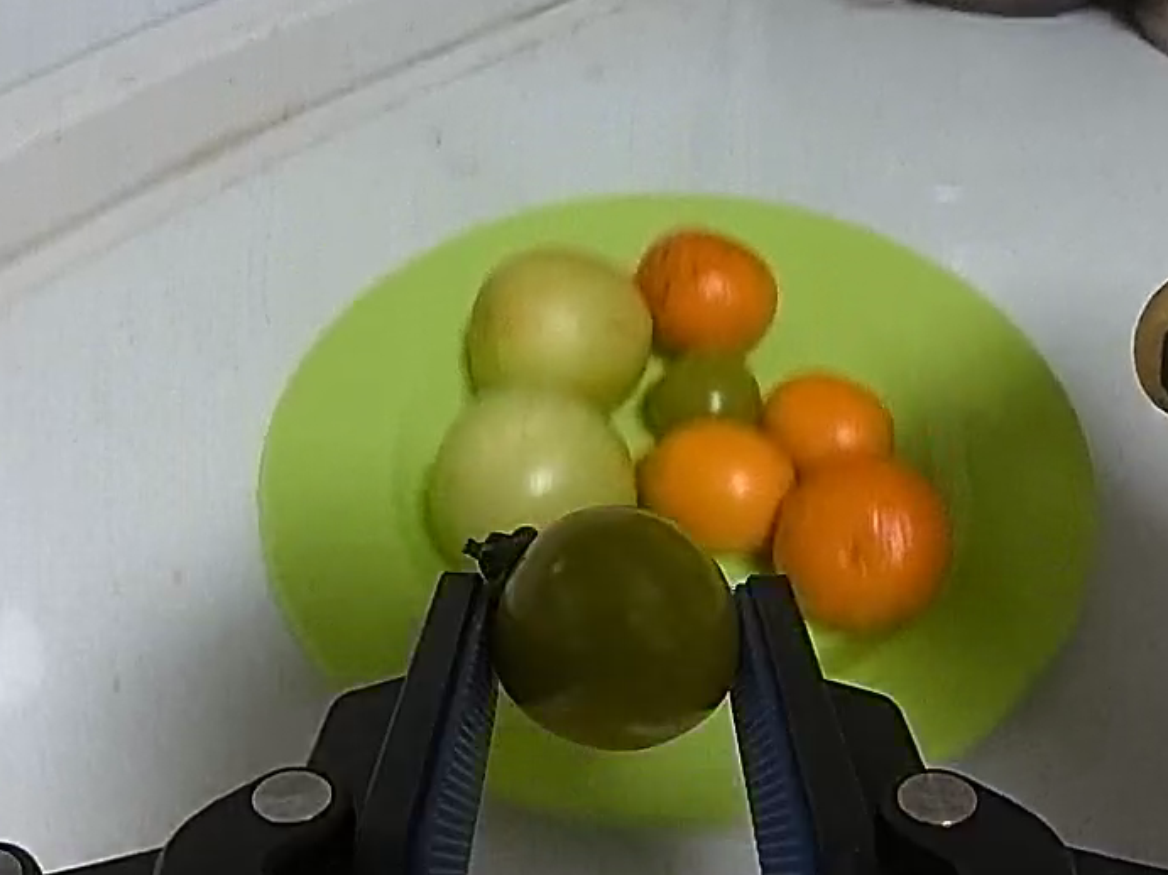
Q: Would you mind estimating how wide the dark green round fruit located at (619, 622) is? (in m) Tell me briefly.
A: Around 0.026 metres, I'd say.
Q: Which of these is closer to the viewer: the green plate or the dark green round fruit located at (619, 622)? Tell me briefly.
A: Going with the dark green round fruit.
